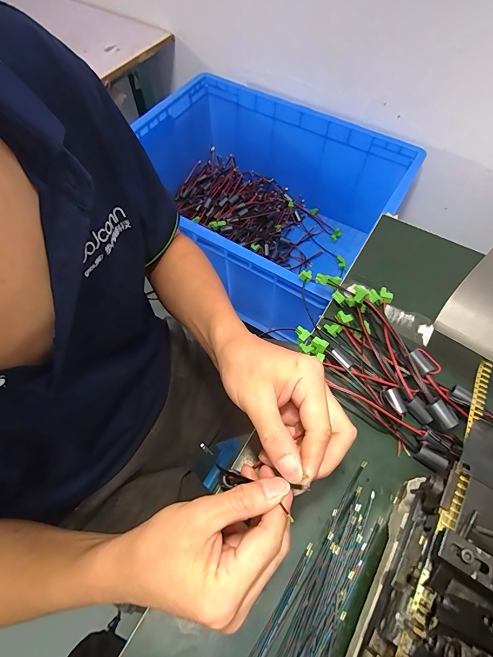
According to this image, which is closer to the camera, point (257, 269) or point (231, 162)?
point (257, 269)

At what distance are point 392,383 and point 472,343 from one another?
88mm

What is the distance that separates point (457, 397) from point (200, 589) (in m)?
0.305

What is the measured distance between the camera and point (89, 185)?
0.217 m

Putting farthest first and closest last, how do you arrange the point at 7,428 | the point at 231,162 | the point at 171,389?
the point at 231,162 > the point at 171,389 > the point at 7,428

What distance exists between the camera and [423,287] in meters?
0.538

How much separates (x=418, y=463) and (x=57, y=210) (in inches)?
15.75

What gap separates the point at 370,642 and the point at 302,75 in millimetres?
972

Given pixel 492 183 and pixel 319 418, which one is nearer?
pixel 319 418

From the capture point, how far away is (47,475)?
346 millimetres

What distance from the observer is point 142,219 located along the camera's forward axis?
1.125 ft

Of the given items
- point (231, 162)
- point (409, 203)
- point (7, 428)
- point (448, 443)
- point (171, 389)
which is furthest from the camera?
point (231, 162)

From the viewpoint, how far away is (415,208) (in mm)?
774

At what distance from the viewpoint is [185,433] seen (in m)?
0.523

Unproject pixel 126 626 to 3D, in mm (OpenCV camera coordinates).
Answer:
(-203, 503, 559)

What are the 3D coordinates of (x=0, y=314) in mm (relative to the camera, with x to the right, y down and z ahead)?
(-164, -9, 220)

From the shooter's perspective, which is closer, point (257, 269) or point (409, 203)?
point (257, 269)

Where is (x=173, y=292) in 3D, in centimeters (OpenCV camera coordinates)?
(-8.8, -4.3, 40.0)

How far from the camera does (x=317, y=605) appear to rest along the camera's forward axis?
11.50 inches

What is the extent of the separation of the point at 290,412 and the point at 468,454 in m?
0.147

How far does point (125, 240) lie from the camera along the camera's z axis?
1.075ft

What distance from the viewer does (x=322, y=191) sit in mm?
802

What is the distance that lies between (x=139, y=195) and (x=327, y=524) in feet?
1.224
